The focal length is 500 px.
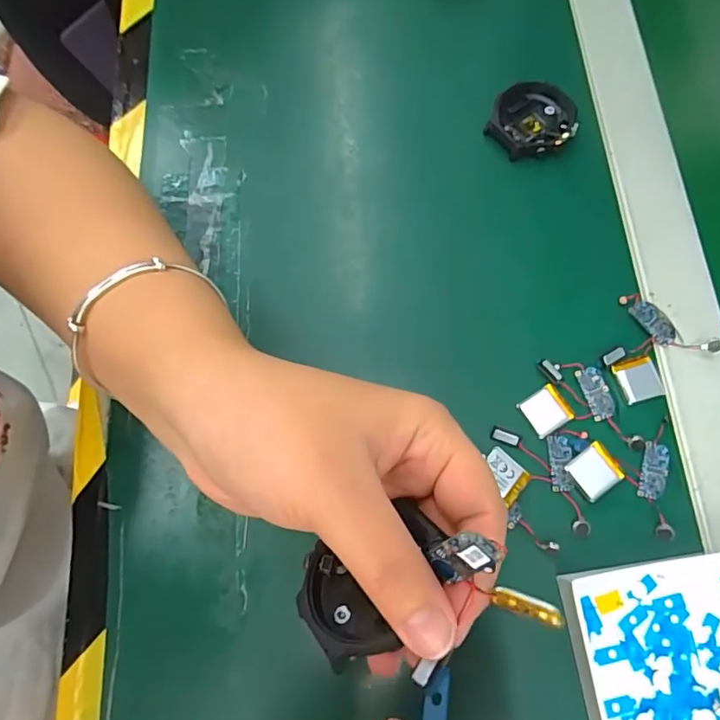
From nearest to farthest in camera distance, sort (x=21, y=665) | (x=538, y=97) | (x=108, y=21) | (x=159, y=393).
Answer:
(x=159, y=393) < (x=21, y=665) < (x=538, y=97) < (x=108, y=21)

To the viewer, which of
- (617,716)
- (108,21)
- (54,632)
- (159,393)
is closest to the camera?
(159,393)

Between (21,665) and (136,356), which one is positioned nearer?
(136,356)

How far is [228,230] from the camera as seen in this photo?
301 mm

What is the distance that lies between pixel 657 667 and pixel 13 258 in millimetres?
330

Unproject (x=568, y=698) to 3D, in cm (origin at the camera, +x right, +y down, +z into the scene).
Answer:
(9.2, 15.0, 20.6)

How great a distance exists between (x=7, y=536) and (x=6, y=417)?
0.057m

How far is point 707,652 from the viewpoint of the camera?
0.677ft

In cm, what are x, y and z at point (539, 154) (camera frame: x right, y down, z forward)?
(11.0, -12.3, 30.4)

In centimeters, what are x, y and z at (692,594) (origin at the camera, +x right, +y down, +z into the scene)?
(15.4, 10.9, 21.5)

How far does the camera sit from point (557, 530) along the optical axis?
232 mm

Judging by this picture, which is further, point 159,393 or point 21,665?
point 21,665

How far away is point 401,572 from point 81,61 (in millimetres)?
675

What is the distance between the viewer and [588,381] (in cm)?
25.4

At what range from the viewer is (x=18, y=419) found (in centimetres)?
25.9

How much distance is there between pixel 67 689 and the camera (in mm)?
222

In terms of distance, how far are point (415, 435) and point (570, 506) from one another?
12.0cm

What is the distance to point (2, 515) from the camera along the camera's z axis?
241mm

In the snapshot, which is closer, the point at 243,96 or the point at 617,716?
the point at 617,716

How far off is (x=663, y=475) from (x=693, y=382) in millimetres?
53

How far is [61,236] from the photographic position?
0.724 ft

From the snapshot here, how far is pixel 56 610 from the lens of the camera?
25.9 centimetres
